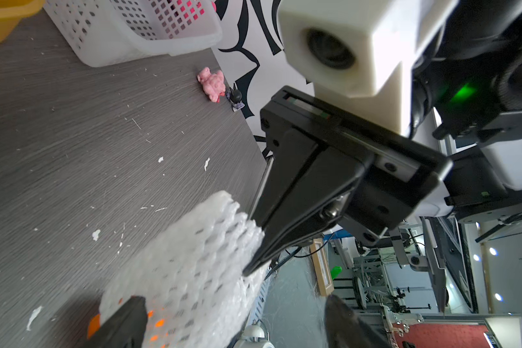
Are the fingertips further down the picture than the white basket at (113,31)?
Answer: yes
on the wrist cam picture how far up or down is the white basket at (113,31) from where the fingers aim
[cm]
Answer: up: 11.9 cm
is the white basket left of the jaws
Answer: yes
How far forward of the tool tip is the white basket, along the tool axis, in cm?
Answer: 18.5 cm
